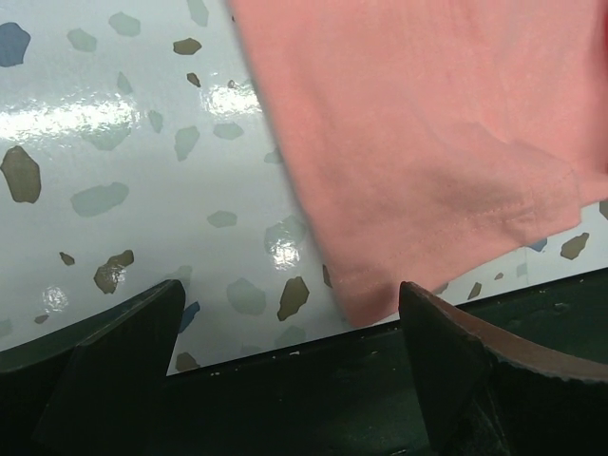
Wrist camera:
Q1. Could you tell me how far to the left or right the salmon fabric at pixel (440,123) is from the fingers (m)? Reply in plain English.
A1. Seen from the wrist camera, the salmon fabric at pixel (440,123) is offset from the fingertips by 0.067 meters to the right.

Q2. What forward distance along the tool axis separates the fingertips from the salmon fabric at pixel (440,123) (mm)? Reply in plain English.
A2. The axial distance from the jaws to the salmon fabric at pixel (440,123) is 66 millimeters.

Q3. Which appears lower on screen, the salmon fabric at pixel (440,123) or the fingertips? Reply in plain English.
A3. In the photo, the fingertips appear lower than the salmon fabric at pixel (440,123).

